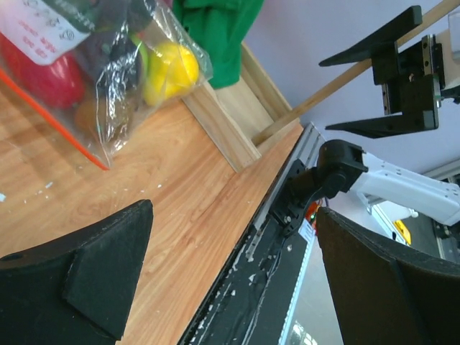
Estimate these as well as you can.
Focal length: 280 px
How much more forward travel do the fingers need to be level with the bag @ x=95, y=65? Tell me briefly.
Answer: Around 18 centimetres to go.
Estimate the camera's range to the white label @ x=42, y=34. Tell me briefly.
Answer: Estimated at 27 centimetres.
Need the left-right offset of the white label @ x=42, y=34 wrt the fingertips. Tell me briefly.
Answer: 19 centimetres to the left.
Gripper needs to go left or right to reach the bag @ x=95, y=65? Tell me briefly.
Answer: Should be left.
